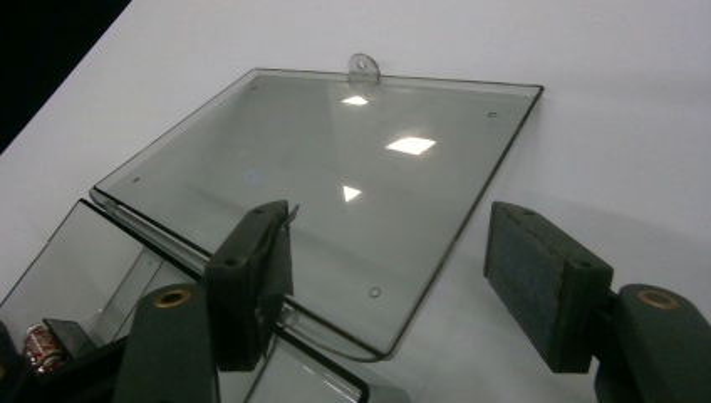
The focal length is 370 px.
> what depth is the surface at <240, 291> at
About 68 millimetres
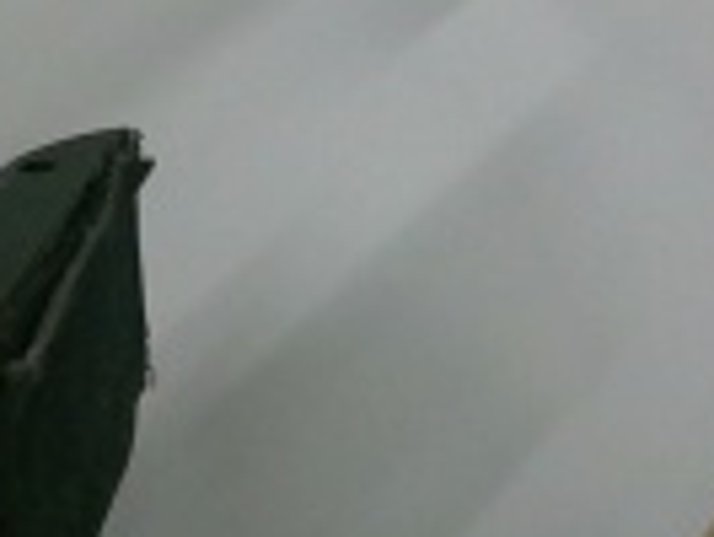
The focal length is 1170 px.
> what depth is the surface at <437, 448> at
About 128 millimetres
